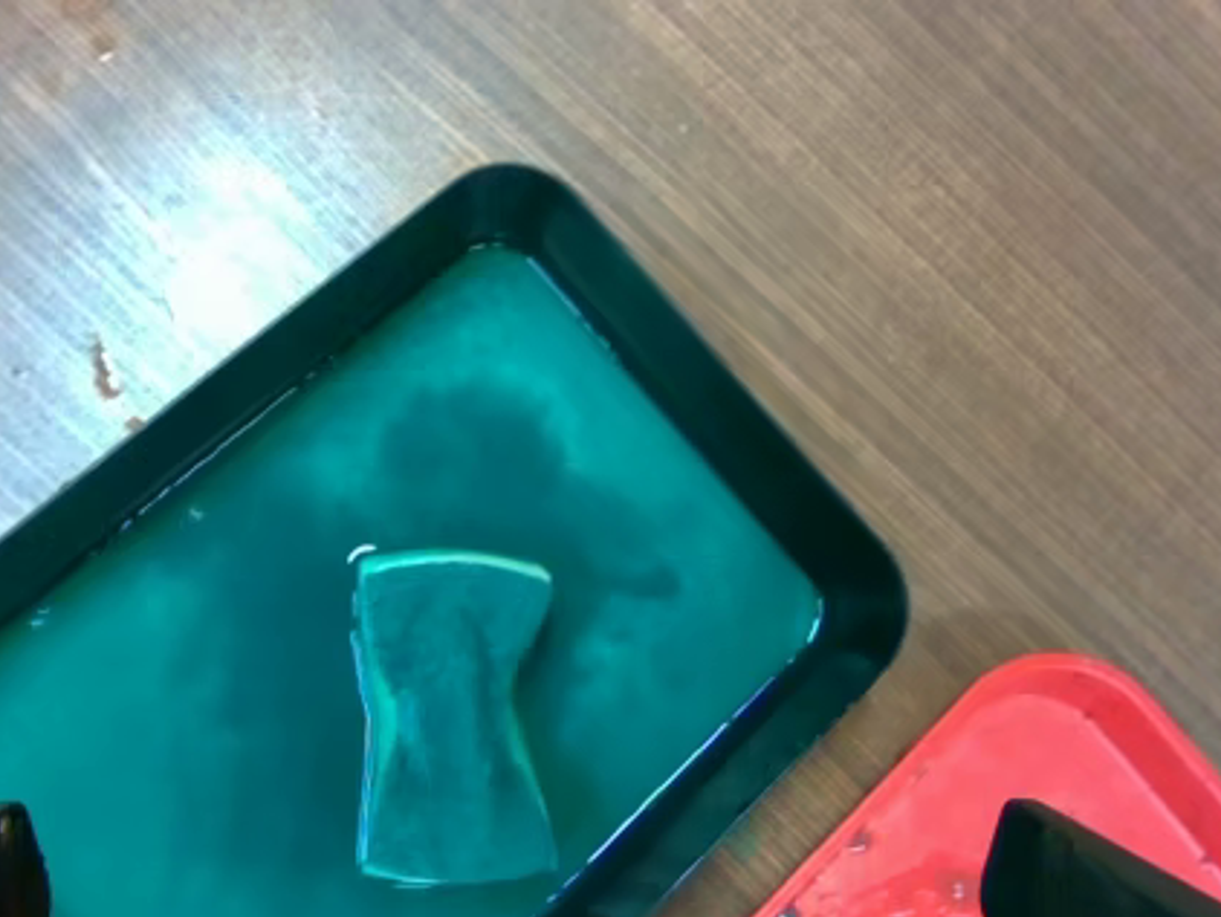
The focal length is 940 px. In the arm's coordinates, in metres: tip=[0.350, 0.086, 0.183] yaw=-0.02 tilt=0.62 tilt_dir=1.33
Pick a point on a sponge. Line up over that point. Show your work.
Sponge: at (449, 606)
Spot straight below the gripper: (420, 732)
Gap right in the picture: about 0.007 m
Gap up in the picture: about 0.034 m
Picture right, in the arm's axes = (cos(yaw), sin(yaw)) = (cos(-0.02), sin(-0.02)) = (1.000, -0.020)
Picture up, in the arm's axes = (-sin(yaw), cos(yaw)) = (0.020, 1.000)
Move = gap right * picture right + gap up * picture up = 0.007 * (1.000, -0.020) + 0.034 * (0.020, 1.000) = (0.008, 0.034) m
Goal = tip + move = (0.350, 0.086) + (0.008, 0.034) = (0.358, 0.120) m
Distance to move = sqrt(0.008^2 + 0.034^2) = 0.035 m
Lined up already (within 0.02 m)? 0.035 >= 0.02, so no
